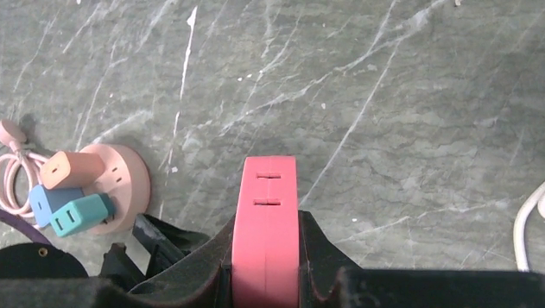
Judging by eye, point (452, 19) is 306 mm from the camera.
Measured in 3D, the distance from point (214, 46) to point (184, 85) is 54 mm.
Between point (164, 153) and point (538, 122), the one that comes first in depth is point (538, 122).
Point (538, 122) and point (298, 25) are 222 mm apart.
Point (270, 53) is at a depth of 373 mm.
